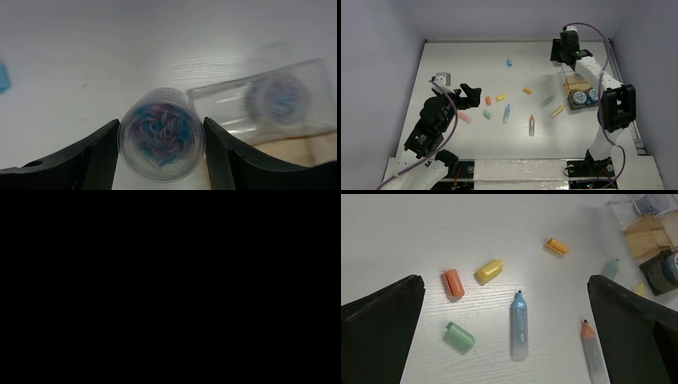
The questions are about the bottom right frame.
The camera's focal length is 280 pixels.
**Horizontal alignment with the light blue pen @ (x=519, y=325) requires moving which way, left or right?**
right

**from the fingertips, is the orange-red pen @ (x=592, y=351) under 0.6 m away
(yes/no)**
yes

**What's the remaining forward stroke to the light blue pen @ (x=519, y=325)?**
approximately 9.4 cm

